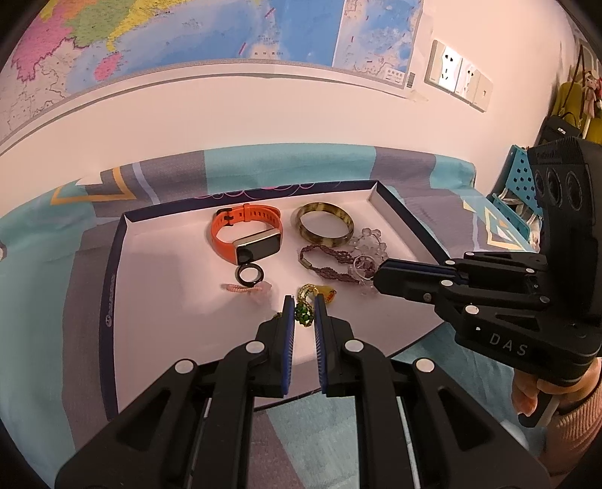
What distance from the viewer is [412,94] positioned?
0.971ft

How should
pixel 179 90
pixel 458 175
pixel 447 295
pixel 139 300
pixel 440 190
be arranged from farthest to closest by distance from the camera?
pixel 458 175 > pixel 440 190 > pixel 179 90 > pixel 139 300 > pixel 447 295

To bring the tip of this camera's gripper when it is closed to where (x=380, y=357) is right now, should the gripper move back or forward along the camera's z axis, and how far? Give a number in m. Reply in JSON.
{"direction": "back", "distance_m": 0.059}

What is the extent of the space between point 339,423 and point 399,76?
0.426m

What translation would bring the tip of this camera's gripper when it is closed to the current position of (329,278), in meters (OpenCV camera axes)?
(0.024, -0.005, 0.066)

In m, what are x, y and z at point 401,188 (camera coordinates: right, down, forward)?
(0.156, -0.086, 0.335)

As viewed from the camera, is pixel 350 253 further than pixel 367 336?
Yes

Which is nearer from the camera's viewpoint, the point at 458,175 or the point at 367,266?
the point at 367,266

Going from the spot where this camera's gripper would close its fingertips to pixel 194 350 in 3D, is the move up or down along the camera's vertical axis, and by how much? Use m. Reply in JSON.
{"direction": "down", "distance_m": 0.039}

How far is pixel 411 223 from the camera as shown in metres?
0.240

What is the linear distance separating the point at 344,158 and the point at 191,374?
324 millimetres

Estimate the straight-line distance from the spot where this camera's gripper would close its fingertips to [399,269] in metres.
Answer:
0.064

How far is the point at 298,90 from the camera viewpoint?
24.6 centimetres

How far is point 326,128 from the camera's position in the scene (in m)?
0.300

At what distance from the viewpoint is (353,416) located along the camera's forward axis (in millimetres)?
121

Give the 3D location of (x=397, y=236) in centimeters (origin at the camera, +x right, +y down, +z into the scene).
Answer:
(11.0, -0.7, 25.4)

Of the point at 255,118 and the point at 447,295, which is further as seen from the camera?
the point at 255,118

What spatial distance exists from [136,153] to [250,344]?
0.275 meters

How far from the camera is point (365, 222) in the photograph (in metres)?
0.263

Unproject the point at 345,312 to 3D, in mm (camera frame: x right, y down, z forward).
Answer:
(35, 55, 178)

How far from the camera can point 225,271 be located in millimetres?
187

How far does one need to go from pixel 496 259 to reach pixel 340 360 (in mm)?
136

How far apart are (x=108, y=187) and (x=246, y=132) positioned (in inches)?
7.58

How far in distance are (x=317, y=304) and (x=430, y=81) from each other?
0.414 m

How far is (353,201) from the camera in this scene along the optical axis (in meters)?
0.284

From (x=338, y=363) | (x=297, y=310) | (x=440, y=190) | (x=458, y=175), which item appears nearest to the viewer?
(x=338, y=363)

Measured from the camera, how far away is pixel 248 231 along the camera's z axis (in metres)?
0.223
